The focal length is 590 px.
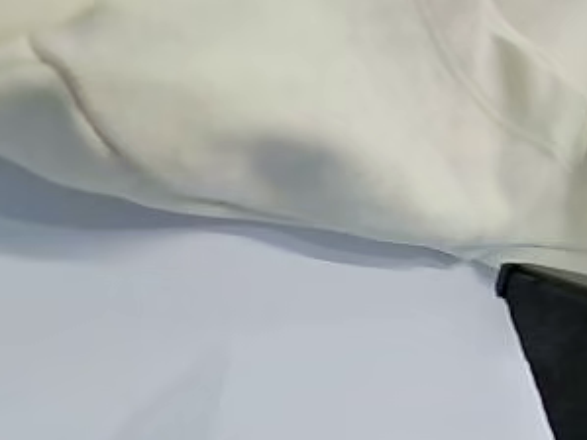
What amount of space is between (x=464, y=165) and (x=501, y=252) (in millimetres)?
35

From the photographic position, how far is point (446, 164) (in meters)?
0.17

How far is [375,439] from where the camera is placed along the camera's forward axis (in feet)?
0.57

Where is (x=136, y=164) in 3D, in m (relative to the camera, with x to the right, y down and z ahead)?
(-0.030, -0.011, 0.112)

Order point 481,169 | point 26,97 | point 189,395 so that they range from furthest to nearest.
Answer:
1. point 481,169
2. point 189,395
3. point 26,97

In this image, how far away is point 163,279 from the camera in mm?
124

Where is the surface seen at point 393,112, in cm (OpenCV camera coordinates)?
(2.5, -2.7, 15.5)

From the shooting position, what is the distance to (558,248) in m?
0.21

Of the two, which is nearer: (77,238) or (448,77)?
(77,238)

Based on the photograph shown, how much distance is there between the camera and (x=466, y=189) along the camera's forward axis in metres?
0.18

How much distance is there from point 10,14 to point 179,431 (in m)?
0.09

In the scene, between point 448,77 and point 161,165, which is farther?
point 448,77

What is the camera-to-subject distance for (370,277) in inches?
6.41

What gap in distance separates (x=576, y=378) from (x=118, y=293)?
8.0 cm

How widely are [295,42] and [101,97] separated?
4.8 centimetres

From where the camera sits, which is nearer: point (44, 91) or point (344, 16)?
point (44, 91)

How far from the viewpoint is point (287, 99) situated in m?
0.13

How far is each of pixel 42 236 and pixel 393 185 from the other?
0.294 feet

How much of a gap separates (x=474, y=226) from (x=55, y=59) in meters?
0.13

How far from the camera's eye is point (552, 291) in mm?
90

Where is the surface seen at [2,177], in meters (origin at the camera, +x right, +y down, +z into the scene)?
(-0.053, -0.008, 0.104)

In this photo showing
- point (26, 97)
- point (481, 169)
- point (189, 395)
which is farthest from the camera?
point (481, 169)

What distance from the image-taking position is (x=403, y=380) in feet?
0.58
